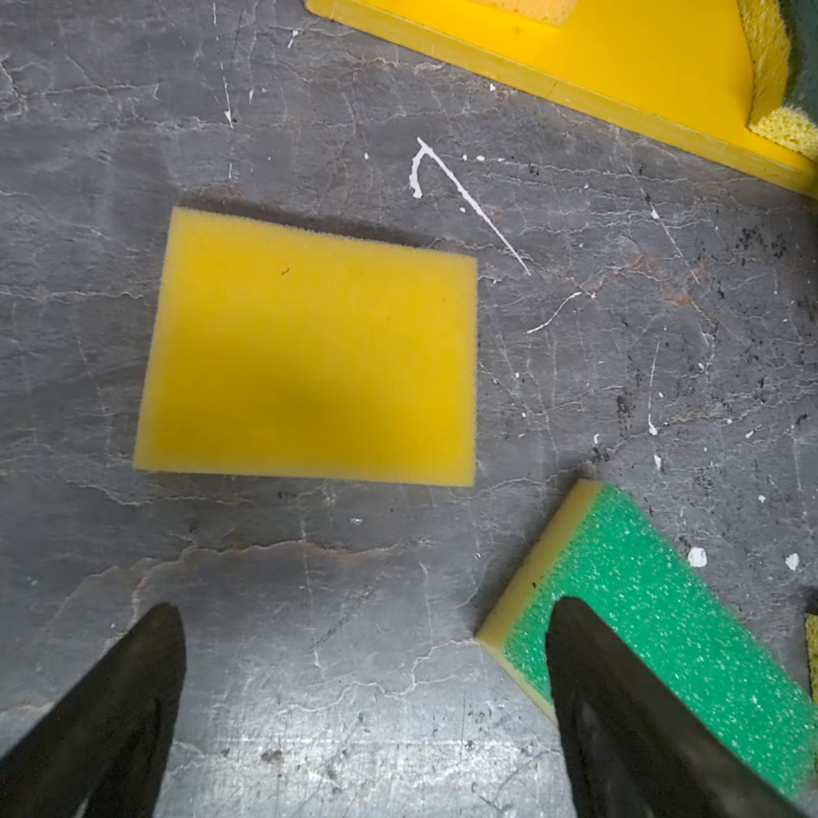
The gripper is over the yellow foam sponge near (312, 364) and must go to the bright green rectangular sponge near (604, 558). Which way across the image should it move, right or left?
right
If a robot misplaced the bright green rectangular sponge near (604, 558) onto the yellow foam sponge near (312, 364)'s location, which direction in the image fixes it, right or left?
right
